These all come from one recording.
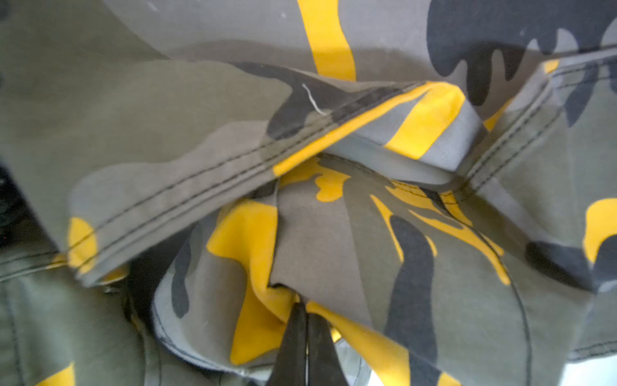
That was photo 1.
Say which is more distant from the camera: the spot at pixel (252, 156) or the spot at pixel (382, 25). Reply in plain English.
The spot at pixel (382, 25) is farther.
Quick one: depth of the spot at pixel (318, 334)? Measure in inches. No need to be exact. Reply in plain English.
The camera is 3 inches from the spot at pixel (318, 334).
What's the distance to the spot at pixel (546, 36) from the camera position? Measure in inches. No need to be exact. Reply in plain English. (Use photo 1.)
Estimated at 4 inches.
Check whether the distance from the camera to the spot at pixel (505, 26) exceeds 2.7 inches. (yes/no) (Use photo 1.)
yes
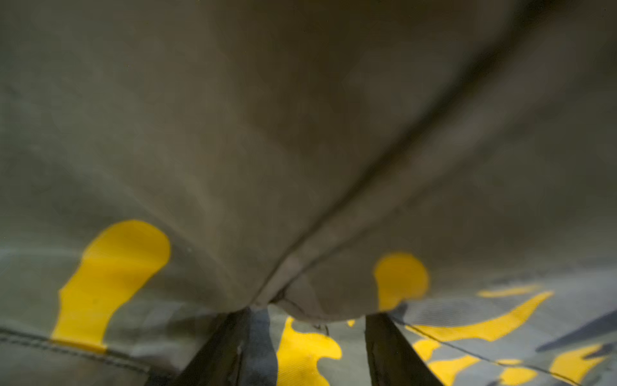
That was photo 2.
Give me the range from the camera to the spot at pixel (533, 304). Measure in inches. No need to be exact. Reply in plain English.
It's about 4 inches away.
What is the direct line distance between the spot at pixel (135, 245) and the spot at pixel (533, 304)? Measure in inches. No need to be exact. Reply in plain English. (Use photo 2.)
Best guess: 7 inches.
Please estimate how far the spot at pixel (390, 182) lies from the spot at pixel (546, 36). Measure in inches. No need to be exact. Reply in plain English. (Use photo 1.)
4 inches
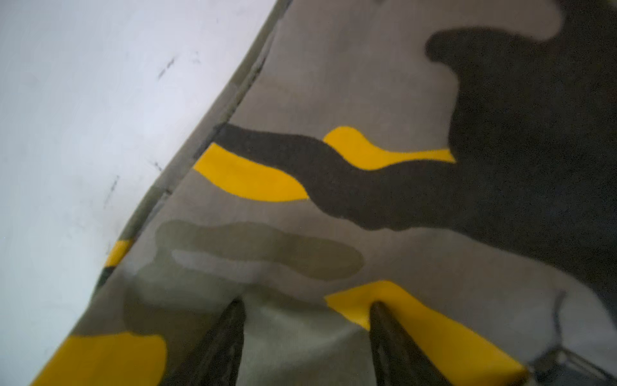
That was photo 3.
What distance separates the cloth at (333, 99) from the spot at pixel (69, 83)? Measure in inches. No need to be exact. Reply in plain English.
It comes to 5 inches.
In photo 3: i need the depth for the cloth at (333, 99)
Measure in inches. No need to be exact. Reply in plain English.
That's 3 inches.
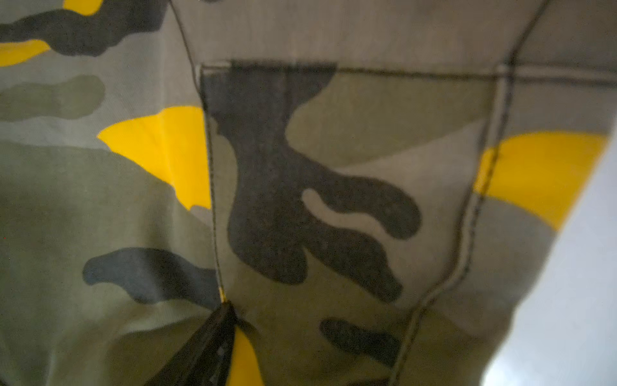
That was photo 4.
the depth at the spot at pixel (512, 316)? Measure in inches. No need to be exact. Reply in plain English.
Roughly 3 inches from the viewpoint.
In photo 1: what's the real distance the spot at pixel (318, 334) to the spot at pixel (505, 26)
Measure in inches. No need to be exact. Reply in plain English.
Roughly 6 inches.
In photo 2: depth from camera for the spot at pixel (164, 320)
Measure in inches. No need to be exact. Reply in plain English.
It's 3 inches away.
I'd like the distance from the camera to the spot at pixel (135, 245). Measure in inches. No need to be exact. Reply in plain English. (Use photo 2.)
Around 3 inches.
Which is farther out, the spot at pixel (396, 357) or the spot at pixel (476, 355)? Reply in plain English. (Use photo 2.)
The spot at pixel (476, 355) lies farther out.
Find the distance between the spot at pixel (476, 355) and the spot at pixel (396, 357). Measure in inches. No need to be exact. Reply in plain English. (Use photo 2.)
Close to 4 inches.
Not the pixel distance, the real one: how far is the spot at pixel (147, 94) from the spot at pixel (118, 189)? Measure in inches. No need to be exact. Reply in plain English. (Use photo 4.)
Roughly 2 inches in a straight line.
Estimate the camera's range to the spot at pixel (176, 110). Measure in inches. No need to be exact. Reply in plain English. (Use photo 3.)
4 inches, roughly.
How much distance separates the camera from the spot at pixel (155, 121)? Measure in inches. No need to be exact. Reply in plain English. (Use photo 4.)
It's roughly 4 inches from the lens.
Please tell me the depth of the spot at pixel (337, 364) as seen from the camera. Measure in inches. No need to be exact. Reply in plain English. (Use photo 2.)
I'd estimate 4 inches.
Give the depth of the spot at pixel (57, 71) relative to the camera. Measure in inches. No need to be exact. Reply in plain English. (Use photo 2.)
2 inches or so.
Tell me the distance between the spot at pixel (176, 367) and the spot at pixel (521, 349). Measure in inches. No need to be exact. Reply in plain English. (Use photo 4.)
About 5 inches, straight-line.
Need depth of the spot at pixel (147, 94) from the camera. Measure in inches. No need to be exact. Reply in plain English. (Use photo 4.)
The spot at pixel (147, 94) sits about 4 inches away.
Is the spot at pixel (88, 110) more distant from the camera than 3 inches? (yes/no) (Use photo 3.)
yes
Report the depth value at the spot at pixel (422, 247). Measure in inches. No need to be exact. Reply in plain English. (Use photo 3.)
Its depth is about 3 inches.
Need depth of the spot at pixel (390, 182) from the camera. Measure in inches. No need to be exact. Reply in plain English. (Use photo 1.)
The camera is 5 inches from the spot at pixel (390, 182).
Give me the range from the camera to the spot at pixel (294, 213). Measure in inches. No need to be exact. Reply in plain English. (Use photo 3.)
The spot at pixel (294, 213) sits about 4 inches away.
